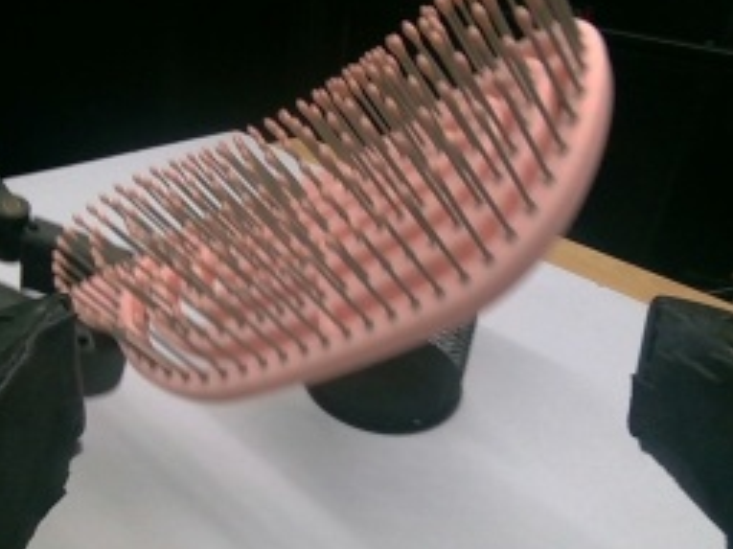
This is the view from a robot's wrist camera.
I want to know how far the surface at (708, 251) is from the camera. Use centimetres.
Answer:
175.7 cm
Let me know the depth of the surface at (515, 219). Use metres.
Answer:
0.102 m
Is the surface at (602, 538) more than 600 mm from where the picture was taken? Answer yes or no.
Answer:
no
